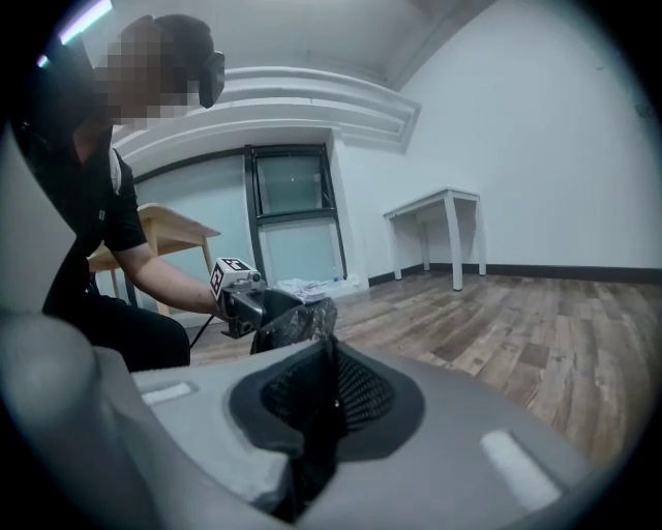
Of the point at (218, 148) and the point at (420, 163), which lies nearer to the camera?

the point at (218, 148)

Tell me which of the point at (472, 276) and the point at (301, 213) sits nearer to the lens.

the point at (472, 276)

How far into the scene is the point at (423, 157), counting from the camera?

around 1.5 m

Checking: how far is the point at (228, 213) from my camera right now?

around 1.5 m

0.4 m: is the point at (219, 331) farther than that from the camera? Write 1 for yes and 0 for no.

1

